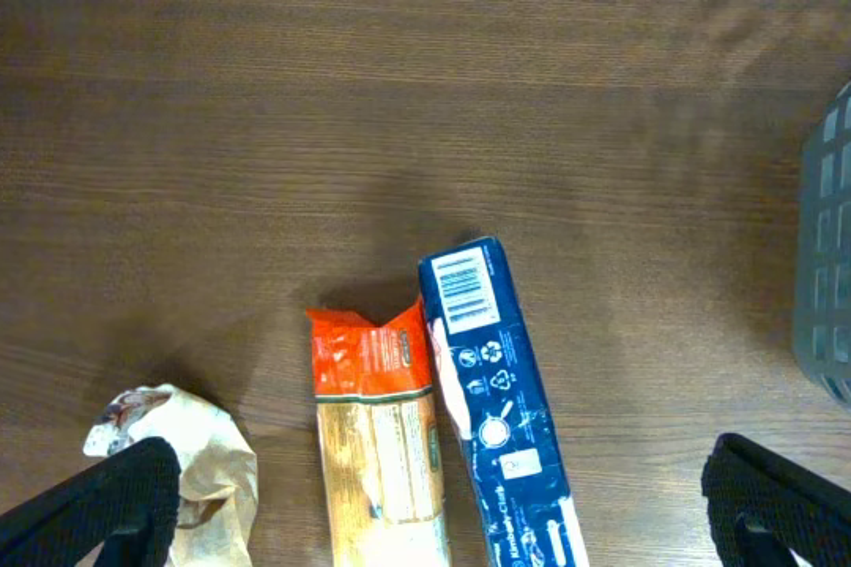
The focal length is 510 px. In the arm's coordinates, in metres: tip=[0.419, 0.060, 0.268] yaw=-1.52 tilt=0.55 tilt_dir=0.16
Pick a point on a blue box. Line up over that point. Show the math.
Blue box: at (486, 367)
Where the gripper would land: (481, 376)
Offset right in the picture ~ 0.003 m
Offset up in the picture ~ 0.006 m
Picture right, in the arm's axes = (cos(yaw), sin(yaw)) = (cos(-1.52), sin(-1.52)) = (0.051, -0.999)
Picture up, in the arm's axes = (-sin(yaw), cos(yaw)) = (0.999, 0.051)
Move = offset right * picture right + offset up * picture up = 0.003 * (0.051, -0.999) + 0.006 * (0.999, 0.051) = (0.006, -0.003) m
Goal = tip + move = (0.419, 0.060) + (0.006, -0.003) = (0.425, 0.057) m
Distance to move = sqrt(0.006**2 + (-0.003)**2) = 0.007 m
Lined up before moving (within 0.02 m)? 0.007 < 0.02, so yes
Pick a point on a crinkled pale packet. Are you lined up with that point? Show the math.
Crinkled pale packet: at (153, 411)
Where the gripper would land: (481, 376)
Offset right in the picture ~ -0.213 m
Offset up in the picture ~ -0.027 m
Picture right, in the arm's axes = (cos(yaw), sin(yaw)) = (cos(-1.52), sin(-1.52)) = (0.051, -0.999)
Picture up, in the arm's axes = (-sin(yaw), cos(yaw)) = (0.999, 0.051)
Move = offset right * picture right + offset up * picture up = -0.213 * (0.051, -0.999) + (-0.027) * (0.999, 0.051) = (-0.038, 0.211) m
Goal = tip + move = (0.419, 0.060) + (-0.038, 0.211) = (0.381, 0.271) m
Distance to move = sqrt((-0.038)**2 + 0.211**2) = 0.214 m
Lined up (within 0.02 m)? 0.214 >= 0.02, so no
